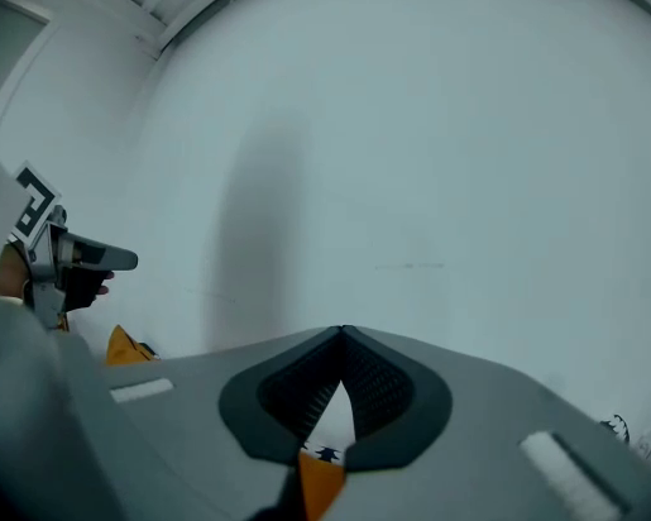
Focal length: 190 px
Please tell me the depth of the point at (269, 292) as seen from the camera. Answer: About 0.343 metres from the camera.
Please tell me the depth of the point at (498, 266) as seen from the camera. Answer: About 0.198 metres from the camera.
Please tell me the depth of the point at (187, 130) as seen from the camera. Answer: About 0.486 metres from the camera.
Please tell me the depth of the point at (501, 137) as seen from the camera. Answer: About 0.177 metres from the camera.
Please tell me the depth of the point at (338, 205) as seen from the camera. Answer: About 0.285 metres from the camera.
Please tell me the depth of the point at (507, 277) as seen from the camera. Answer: About 0.194 metres from the camera.
